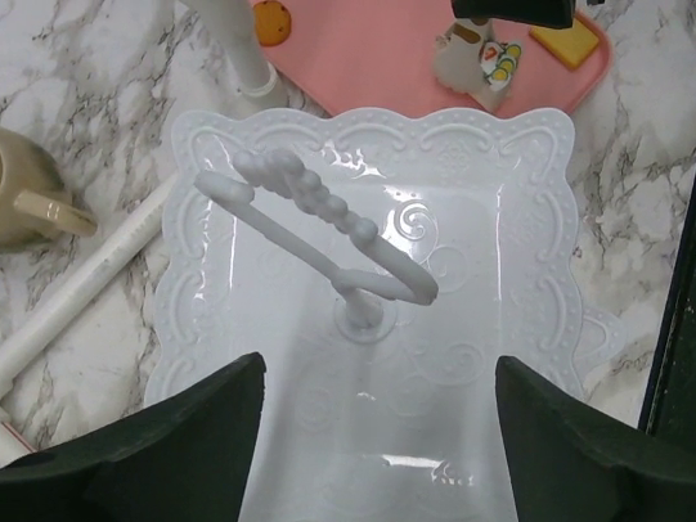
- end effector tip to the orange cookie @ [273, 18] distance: 43.5 cm
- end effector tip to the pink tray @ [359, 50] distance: 40.3 cm
